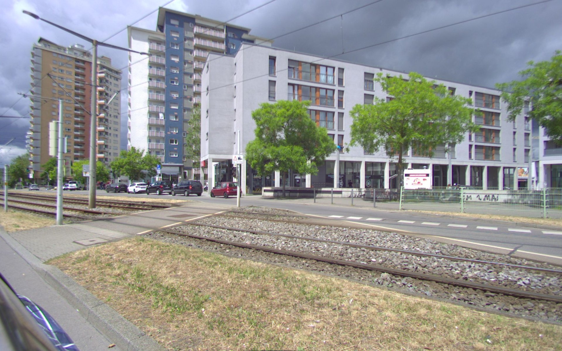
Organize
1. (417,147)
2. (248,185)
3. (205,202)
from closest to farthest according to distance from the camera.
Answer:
(205,202)
(417,147)
(248,185)

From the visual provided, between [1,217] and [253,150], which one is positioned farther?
[253,150]

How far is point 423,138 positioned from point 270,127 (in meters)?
11.6

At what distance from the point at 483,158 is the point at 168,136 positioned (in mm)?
62334

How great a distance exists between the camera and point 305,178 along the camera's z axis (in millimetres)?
35339

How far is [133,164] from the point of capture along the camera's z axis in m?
45.6

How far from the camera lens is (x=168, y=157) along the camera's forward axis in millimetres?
67692

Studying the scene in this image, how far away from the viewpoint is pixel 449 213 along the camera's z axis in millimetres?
10985

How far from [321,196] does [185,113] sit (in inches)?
2161

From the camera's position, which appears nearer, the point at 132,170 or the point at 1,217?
the point at 1,217

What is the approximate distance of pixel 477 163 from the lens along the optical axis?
46293 millimetres

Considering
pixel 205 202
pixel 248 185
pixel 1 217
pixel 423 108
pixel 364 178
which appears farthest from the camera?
pixel 364 178

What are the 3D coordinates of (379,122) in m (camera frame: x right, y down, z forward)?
(5.96, -2.89, 16.89)

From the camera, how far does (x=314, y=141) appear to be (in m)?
23.4

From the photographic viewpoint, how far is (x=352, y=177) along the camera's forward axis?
151 ft

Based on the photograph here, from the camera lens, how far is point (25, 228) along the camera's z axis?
8426mm

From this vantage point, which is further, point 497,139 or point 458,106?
point 497,139

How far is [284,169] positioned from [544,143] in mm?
42105

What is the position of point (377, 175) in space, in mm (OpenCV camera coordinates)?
(14529, 79, 42182)

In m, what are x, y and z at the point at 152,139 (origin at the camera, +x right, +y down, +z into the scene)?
(-28.88, -8.00, 67.81)

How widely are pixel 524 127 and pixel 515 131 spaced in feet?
8.78

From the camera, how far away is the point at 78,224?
912 cm

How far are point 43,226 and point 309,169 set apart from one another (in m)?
16.1
